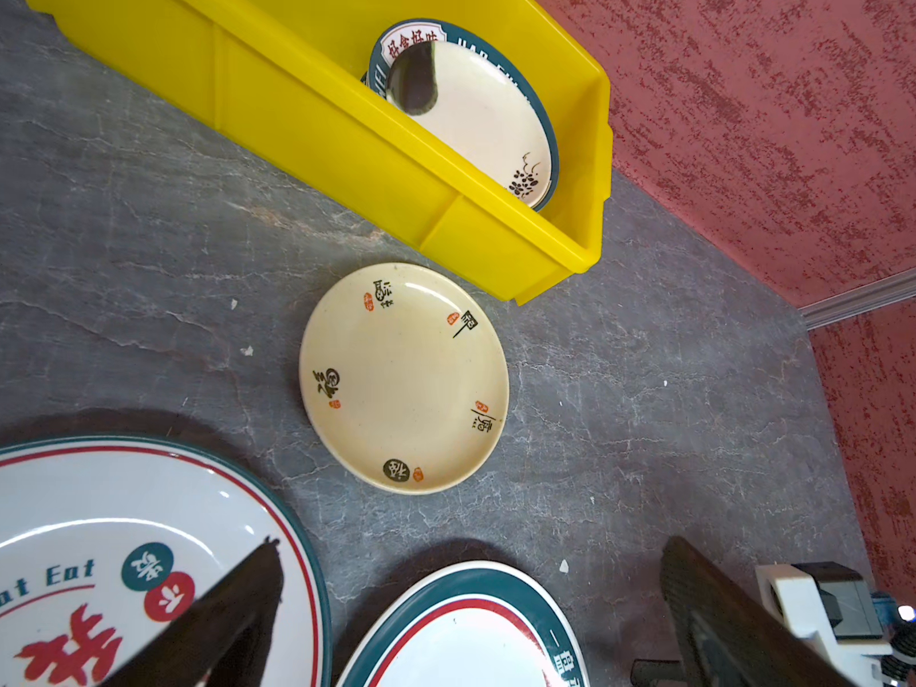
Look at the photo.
(1) Tell me, which is farther from the gripper's fingertips: the green-rimmed plate seen at (x=477, y=626) or the yellow plastic bin seen at (x=260, y=65)?
Solution: yellow plastic bin
(2) Does a forward translation of 23 centimeters leave the gripper's fingertips short of the point level with the cream plate seen at (x=405, y=382)?
Solution: no
(3) Should the gripper translate right or left in the image frame to decrease separation from the cream plate seen at (x=405, y=382)?
Solution: left
(4) Tell me whether the cream plate seen at (x=405, y=382) needs to go down or up in the image to reach the yellow plastic bin seen at (x=260, y=65).
Solution: up
